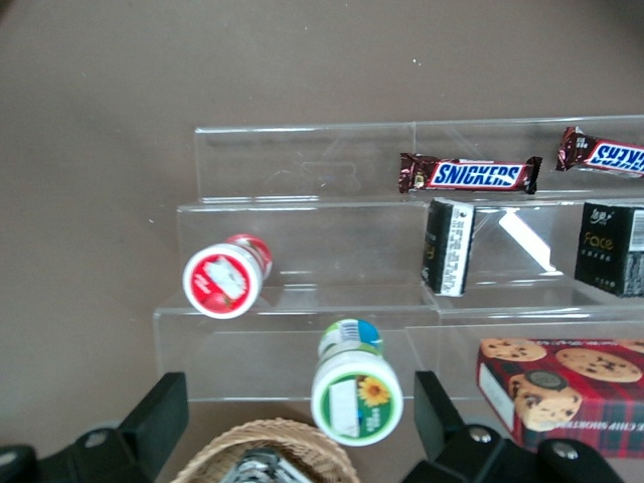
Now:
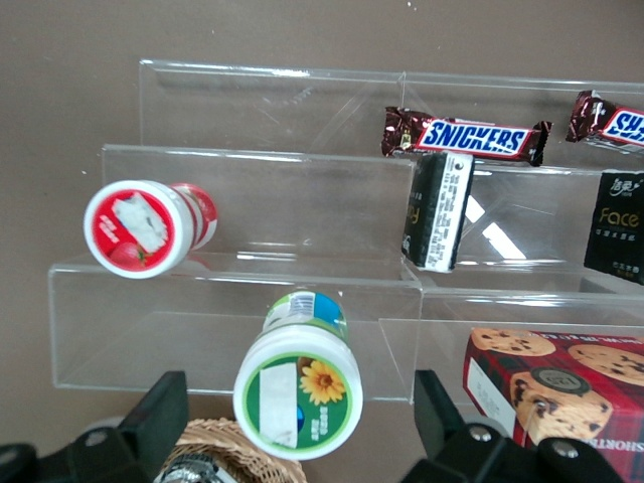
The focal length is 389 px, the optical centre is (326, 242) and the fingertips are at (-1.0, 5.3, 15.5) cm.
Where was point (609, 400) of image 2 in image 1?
[580, 393]
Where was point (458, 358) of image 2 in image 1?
[472, 363]
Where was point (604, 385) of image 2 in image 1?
[578, 382]
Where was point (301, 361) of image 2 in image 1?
[357, 378]
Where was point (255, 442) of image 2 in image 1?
[329, 434]
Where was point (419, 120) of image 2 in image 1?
[429, 163]
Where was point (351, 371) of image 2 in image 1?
[393, 383]
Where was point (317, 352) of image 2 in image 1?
[368, 371]
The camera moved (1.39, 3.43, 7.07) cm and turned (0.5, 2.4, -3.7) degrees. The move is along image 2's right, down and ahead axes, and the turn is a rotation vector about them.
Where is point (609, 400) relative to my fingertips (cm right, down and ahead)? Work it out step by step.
Match in image 1: (580, 393)
Lens distortion: small
Corrected for the turn = (580, 393) rotated by (-0.5, -2.4, 3.7) degrees = (548, 408)
Parallax in x = 548 - 609 = -61 px
Pixels from centre = 548 - 326 = 222 px
Depth = (focal length * move right - pixels from centre * move ahead) / parallax = (389 * 1.39 - 222 * 7.07) / (-61) = (540.71 - 1569.54) / (-61) = -1028.83 / (-61) = 16.9 cm
Right of the camera ~ 12.4 cm
Down from the camera ~ 7.0 cm
From the fingertips = (right, down, depth) - fingertips = (12.4, 7.0, 16.9) - (-1.0, 5.3, 15.5) = (13.4, 1.7, 1.4) cm
Would closing now pinch that exact spot? no
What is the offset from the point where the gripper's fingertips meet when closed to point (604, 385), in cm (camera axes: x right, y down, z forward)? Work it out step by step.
Match in image 1: (578, 382)
Lens distortion: small
Corrected for the turn = (578, 382) rotated by (-0.5, -2.4, 3.7) degrees = (547, 397)
Parallax in x = 547 - 604 = -57 px
Pixels from centre = 547 - 326 = 221 px
Depth = (focal length * move right - pixels from centre * move ahead) / parallax = (389 * 1.39 - 221 * 7.07) / (-57) = (540.71 - 1562.47) / (-57) = -1021.76 / (-57) = 17.9 cm
Right of the camera ~ 12.9 cm
Down from the camera ~ 6.7 cm
From the fingertips = (right, down, depth) - fingertips = (12.9, 6.7, 17.9) - (-1.0, 5.3, 15.5) = (13.9, 1.4, 2.4) cm
Would closing now pinch that exact spot? no
